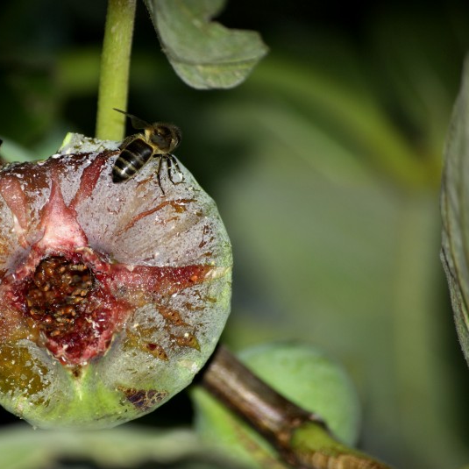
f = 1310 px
Question: Hey, which is nearer the camera, the fig at (x=81, y=287) or point (x=337, y=402)?
Answer: The fig at (x=81, y=287).

Question: So how far away from us is the bee on fig at (x=147, y=150) in this picture? (in cm) Spell it out.
Answer: Twenty-two centimetres.

Question: I want to know how far point (x=78, y=276) is from the camera. (in cm) Spell it out.
Answer: Twenty-two centimetres.

